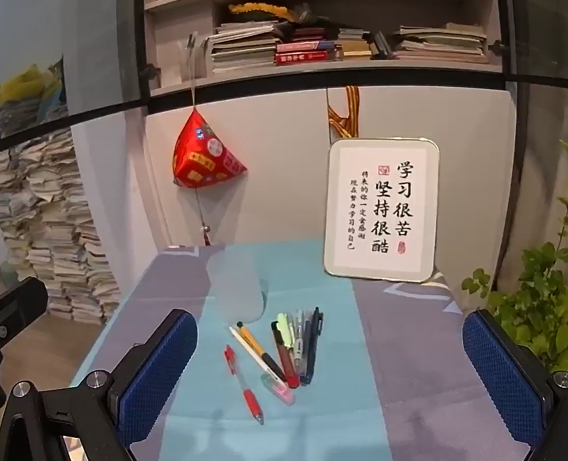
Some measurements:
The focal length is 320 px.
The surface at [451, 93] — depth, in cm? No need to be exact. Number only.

69

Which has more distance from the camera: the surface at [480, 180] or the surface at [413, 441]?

surface at [480, 180]

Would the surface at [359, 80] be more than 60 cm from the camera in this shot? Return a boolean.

true

